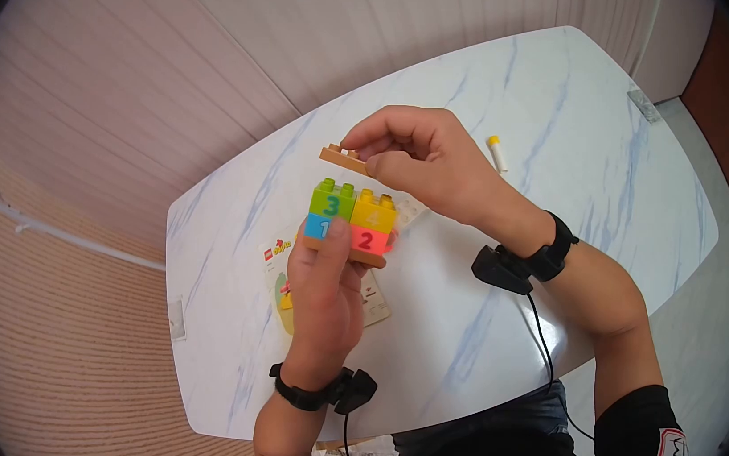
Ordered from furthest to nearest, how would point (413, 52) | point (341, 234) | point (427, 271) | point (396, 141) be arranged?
point (413, 52)
point (427, 271)
point (396, 141)
point (341, 234)

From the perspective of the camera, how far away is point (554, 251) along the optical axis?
18.5 cm

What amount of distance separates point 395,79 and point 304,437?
611 millimetres

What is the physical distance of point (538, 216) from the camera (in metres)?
0.18

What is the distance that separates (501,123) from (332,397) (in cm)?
45.7

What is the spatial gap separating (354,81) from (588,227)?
51.4 centimetres

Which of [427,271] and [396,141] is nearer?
[396,141]

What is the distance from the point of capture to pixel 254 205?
0.50 m

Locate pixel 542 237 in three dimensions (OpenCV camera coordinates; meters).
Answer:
(0.140, 0.007, 0.183)

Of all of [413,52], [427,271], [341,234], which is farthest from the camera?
[413,52]

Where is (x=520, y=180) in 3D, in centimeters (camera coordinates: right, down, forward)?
(22.7, -6.9, 34.9)

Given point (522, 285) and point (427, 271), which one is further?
point (427, 271)

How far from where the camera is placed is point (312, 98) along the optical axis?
1.764 ft

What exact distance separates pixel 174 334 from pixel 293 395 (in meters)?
0.45

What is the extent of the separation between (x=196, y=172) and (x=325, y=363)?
64.8cm

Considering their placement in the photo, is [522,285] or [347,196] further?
[522,285]

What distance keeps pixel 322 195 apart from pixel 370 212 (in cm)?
3.8

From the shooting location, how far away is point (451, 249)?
1.167 ft

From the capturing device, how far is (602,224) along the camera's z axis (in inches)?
11.06

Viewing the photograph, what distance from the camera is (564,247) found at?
0.18 meters

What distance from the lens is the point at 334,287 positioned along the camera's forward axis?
19.7cm

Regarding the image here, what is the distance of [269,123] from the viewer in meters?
0.55

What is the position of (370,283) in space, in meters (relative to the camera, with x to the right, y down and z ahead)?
(0.008, 0.078, 0.382)
